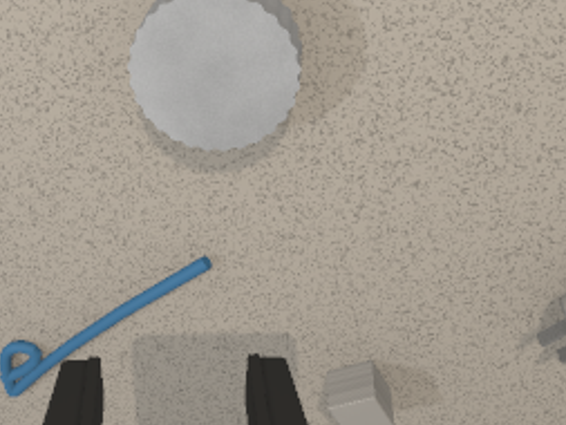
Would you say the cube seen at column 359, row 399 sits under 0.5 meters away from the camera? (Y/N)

Y

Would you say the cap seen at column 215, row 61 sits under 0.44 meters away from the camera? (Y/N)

Y

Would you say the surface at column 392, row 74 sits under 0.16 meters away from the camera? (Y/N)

N

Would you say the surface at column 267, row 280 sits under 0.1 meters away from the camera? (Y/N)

N

